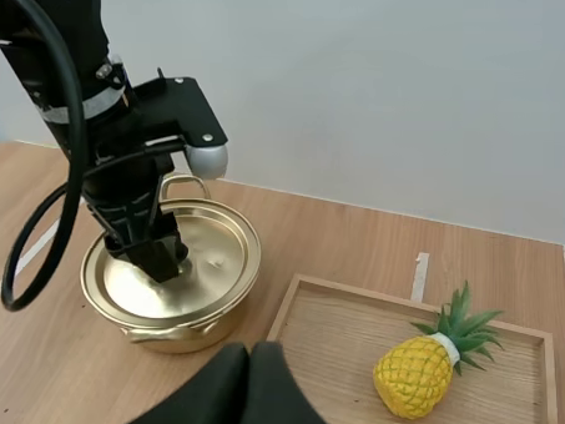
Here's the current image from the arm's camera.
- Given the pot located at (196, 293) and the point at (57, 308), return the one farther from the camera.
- The point at (57, 308) is the farther one.
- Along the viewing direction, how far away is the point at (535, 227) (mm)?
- Looks like 552 millimeters.
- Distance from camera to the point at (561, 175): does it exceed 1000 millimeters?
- Nope.
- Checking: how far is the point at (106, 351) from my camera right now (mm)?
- Its depth is about 484 millimeters.
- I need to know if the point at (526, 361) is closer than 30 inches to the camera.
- Yep.
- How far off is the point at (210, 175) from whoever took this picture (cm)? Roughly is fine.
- It's about 36 centimeters away.
